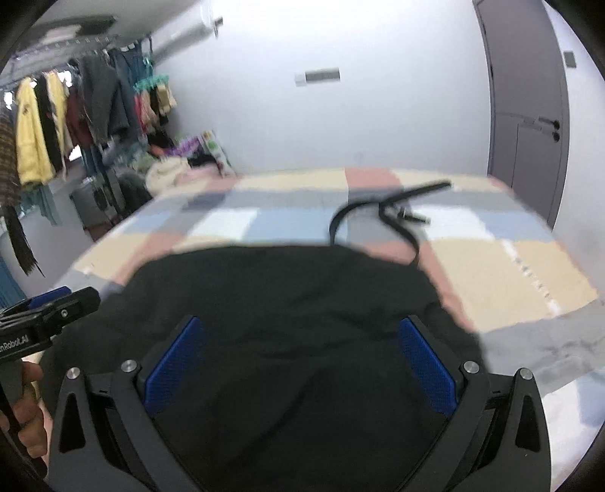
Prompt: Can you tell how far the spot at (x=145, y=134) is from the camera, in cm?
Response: 150.8 cm

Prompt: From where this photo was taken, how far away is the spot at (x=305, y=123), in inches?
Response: 64.2 in

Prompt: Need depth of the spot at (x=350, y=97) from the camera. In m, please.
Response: 1.426 m

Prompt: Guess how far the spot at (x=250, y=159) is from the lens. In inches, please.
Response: 74.9 in

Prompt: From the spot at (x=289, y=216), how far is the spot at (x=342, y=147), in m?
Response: 1.312 m

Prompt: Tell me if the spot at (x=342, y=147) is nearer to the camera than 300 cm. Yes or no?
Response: yes

